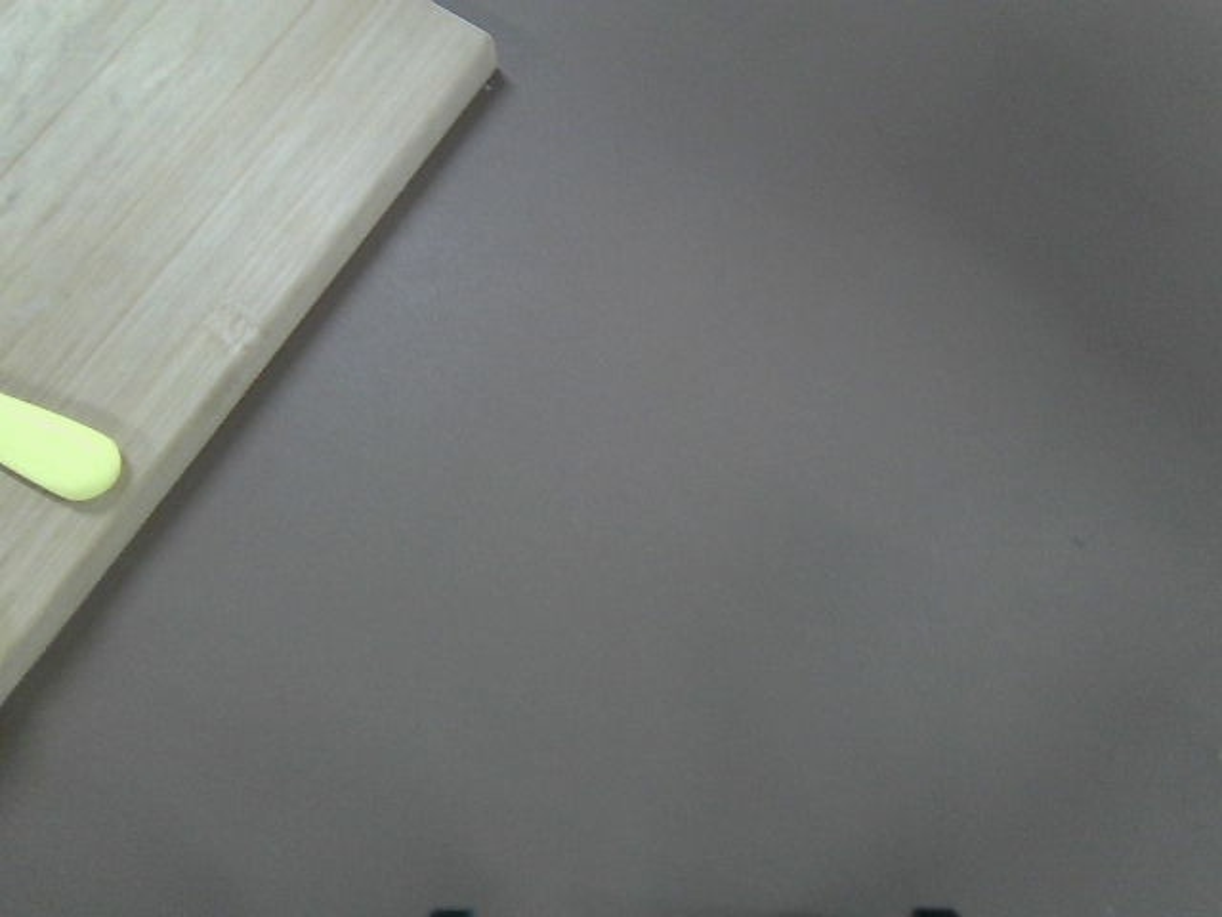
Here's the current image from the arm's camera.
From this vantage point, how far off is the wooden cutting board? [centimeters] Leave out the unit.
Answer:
30.3
